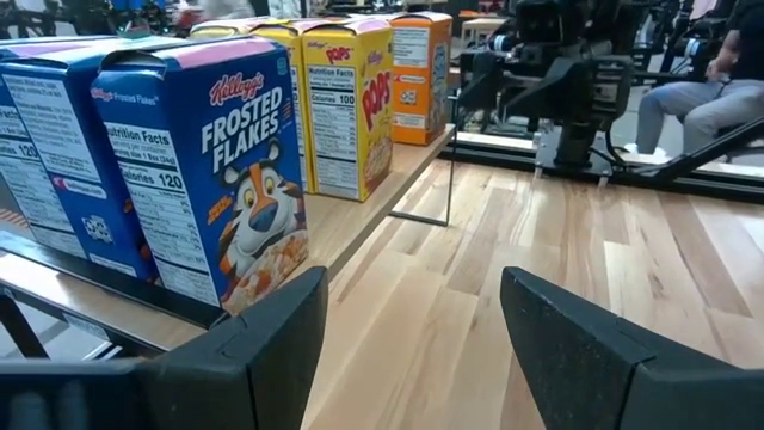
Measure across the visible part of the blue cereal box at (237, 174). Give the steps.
True span ≈ 7.9 cm
Edge pixels: (130, 191), (299, 165)
Span in the image = √((299 - 130)² + (191 - 165)²) = 171 px
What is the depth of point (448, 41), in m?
0.404
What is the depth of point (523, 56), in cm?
39.6
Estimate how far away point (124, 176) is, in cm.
15.8
